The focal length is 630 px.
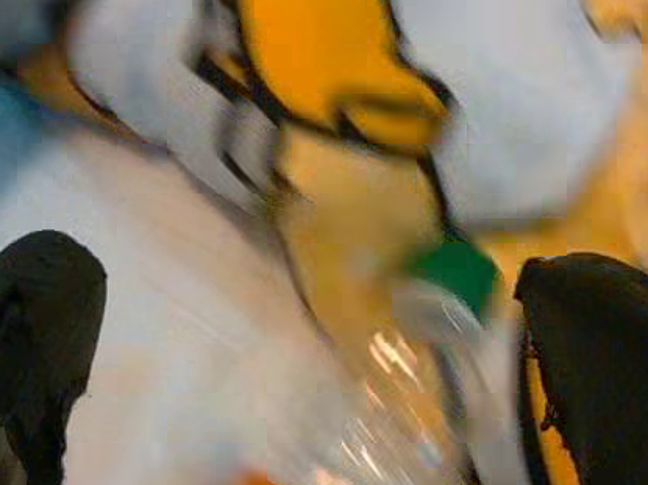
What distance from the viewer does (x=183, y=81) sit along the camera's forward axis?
191mm

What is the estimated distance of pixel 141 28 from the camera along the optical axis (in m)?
0.194

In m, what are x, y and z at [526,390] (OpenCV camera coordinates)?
(0.054, 0.039, 0.176)

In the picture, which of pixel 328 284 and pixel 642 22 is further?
pixel 642 22

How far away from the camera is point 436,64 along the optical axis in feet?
0.631

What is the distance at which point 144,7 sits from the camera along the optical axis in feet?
0.634

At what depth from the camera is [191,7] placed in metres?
0.187

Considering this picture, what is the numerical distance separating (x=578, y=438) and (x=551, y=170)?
0.123 meters

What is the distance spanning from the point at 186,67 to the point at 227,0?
23 millimetres

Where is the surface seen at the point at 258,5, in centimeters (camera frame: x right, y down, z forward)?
(-1.9, -7.1, 18.6)

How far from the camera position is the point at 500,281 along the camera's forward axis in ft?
0.612

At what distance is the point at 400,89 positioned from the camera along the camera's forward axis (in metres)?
0.186

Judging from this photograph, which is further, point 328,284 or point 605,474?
point 328,284

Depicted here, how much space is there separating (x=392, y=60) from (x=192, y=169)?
7.4 centimetres

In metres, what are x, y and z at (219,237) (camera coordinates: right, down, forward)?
(-0.037, -0.002, 0.226)

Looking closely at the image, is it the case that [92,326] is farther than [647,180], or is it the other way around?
[647,180]

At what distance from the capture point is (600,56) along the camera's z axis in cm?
22.9

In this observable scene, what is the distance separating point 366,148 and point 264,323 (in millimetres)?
69

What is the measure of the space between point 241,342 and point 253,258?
32mm

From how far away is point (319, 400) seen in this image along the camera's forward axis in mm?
199

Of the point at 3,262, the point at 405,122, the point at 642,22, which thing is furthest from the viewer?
the point at 642,22

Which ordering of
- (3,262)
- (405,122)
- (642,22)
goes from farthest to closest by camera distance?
1. (642,22)
2. (405,122)
3. (3,262)

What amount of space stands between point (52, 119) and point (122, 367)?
0.365 feet
